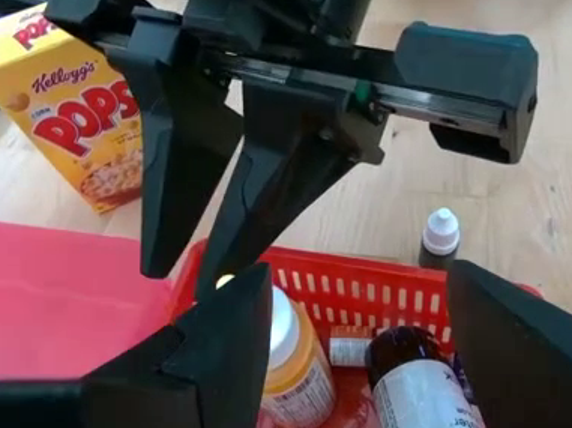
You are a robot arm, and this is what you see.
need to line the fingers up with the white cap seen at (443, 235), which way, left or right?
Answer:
right
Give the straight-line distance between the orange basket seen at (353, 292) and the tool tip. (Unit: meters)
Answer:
0.109
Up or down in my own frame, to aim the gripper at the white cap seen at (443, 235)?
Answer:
down
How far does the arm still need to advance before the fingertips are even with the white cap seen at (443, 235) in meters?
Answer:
0.110
